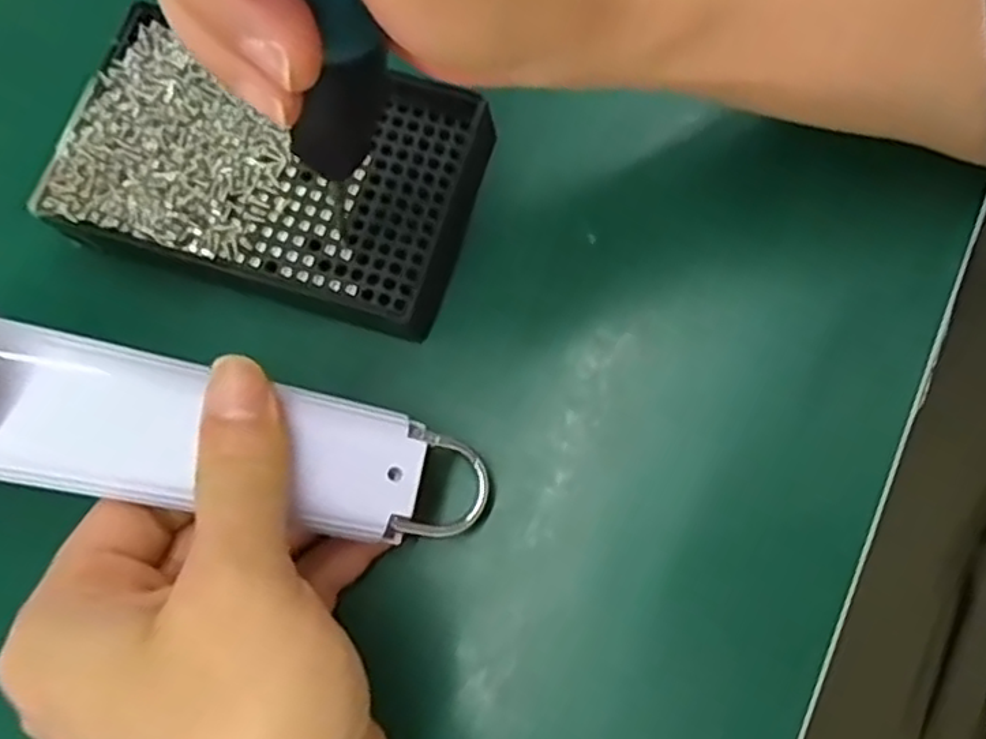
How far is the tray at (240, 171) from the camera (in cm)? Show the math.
Endpoints: (75, 104), (467, 225)
Real size ≈ 14.7 cm
Apparent size = √((467 − 75)² + (225 − 104)²) = 410 px
Focal length ≈ 760 px
Depth = focal length × real size / apparent size = 760 × 14.7 / 410 = 27.2 cm
